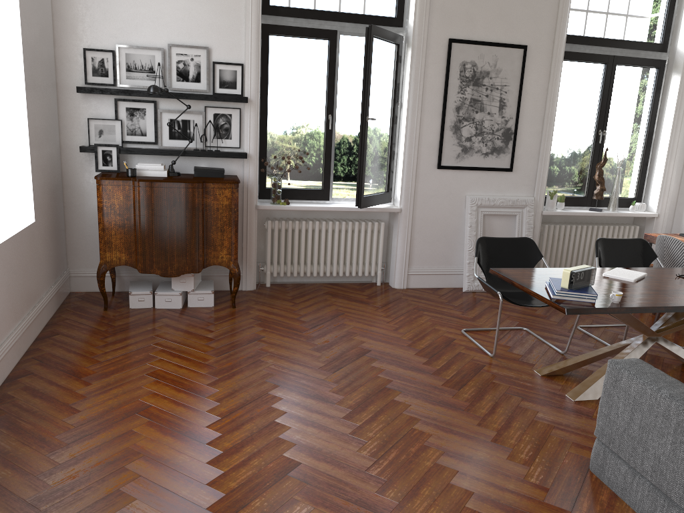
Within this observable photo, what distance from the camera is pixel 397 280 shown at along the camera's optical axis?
6.59 metres

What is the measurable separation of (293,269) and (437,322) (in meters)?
1.77

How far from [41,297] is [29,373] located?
102 centimetres

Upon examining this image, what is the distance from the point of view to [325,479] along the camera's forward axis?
301 centimetres

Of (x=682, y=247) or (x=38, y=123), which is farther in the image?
(x=682, y=247)

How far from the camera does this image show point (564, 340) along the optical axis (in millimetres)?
5243

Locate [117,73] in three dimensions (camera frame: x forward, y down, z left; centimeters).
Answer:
(544, -180, 206)

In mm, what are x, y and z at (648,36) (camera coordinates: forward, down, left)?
(6869, -2703, -3560)

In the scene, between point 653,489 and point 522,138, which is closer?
point 653,489

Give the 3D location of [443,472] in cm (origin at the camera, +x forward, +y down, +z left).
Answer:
(313, 107, -54)

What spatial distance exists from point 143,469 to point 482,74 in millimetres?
5096

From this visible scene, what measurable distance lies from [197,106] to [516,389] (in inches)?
152

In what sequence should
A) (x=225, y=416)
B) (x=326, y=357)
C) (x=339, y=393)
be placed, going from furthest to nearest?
(x=326, y=357) → (x=339, y=393) → (x=225, y=416)

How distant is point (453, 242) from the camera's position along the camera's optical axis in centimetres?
665

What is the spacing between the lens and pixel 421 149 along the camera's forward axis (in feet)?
20.7

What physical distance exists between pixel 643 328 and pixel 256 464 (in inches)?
115

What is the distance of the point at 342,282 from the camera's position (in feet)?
22.4

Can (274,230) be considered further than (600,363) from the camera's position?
Yes

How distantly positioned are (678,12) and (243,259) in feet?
18.8

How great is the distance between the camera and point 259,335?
195 inches

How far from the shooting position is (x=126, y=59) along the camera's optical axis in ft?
17.8

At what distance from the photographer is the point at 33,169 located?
4.65m

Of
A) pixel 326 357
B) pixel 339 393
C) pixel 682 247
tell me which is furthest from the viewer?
pixel 682 247
